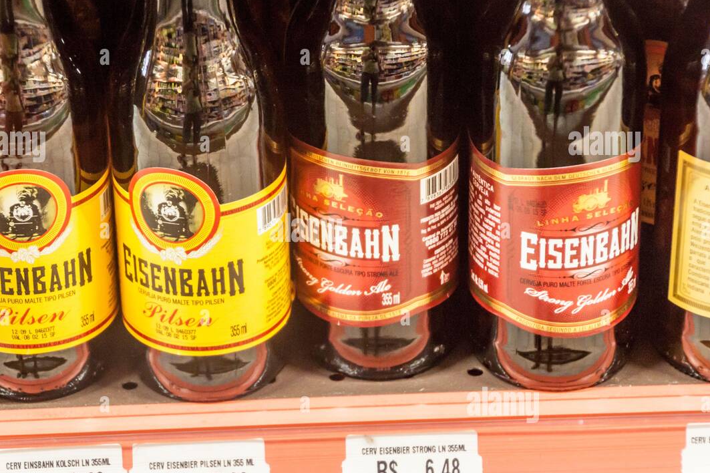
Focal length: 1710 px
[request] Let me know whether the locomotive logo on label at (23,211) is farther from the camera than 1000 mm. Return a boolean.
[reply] false
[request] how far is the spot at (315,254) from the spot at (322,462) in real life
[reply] The distance is about 7.8 cm.
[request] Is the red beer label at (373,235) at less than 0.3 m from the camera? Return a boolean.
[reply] false
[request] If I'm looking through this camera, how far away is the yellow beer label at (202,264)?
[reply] 61.6 cm from the camera.
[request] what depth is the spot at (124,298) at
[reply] I'd estimate 64.3 cm.
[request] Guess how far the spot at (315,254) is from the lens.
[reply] I'd estimate 64.5 cm.
